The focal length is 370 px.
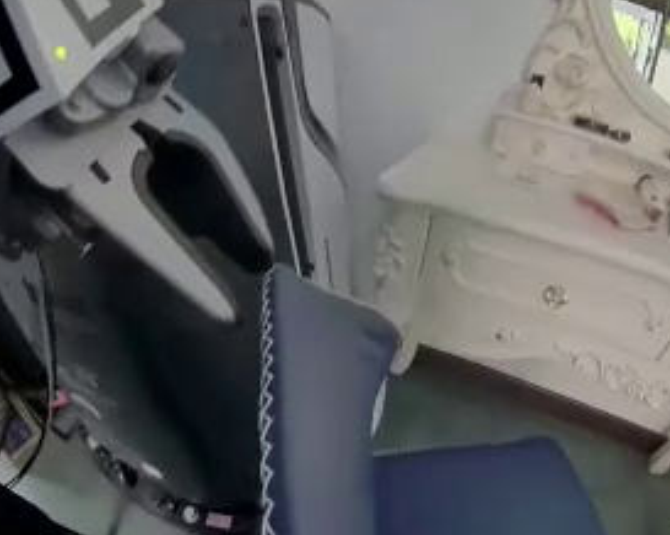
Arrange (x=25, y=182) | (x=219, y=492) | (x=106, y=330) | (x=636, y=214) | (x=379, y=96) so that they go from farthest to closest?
(x=379, y=96) → (x=219, y=492) → (x=636, y=214) → (x=106, y=330) → (x=25, y=182)

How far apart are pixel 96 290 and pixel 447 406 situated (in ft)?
3.42

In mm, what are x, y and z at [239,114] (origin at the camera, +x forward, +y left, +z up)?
(474, 118, 199)

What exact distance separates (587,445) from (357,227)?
996 mm

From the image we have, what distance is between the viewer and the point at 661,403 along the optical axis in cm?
47.2

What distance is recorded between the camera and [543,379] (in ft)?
3.48

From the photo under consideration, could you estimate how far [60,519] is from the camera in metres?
0.73

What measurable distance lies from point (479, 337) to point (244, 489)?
1.890 feet

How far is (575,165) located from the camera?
655 millimetres

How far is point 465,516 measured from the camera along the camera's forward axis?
17.41 inches

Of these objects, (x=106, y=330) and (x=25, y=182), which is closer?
(x=25, y=182)

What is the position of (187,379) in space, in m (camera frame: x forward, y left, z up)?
(0.495, 0.215, -0.154)

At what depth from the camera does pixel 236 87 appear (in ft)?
1.50

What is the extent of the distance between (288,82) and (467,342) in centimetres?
49.1

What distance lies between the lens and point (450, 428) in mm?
1029

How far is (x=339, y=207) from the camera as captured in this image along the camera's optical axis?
836 mm

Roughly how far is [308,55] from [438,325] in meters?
0.50

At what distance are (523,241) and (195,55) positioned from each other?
0.45 meters

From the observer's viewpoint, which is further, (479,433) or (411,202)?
(479,433)

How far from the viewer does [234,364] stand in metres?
0.56

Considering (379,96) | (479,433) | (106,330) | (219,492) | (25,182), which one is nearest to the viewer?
(25,182)

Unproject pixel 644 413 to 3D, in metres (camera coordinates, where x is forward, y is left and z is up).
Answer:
(0.908, -0.982, -0.389)

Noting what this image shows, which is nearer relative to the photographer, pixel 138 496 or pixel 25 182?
pixel 25 182
